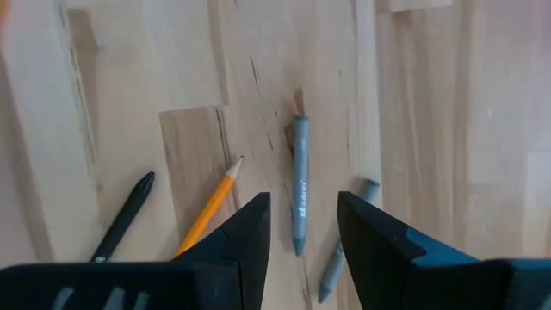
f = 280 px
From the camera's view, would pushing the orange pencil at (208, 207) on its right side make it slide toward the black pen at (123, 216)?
yes
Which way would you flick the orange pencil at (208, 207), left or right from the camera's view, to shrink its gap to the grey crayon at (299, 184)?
right
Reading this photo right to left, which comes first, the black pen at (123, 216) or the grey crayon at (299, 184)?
the grey crayon
